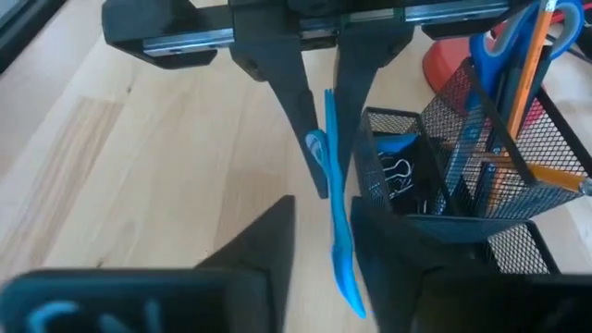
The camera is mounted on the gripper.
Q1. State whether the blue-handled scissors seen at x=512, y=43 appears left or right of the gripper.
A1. right

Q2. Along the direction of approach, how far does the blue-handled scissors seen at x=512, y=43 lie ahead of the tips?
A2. roughly 12.0 centimetres

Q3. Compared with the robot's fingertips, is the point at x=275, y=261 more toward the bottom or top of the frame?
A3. bottom

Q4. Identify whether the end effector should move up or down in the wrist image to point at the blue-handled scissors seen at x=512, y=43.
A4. up

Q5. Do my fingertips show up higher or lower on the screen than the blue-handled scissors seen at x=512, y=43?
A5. lower

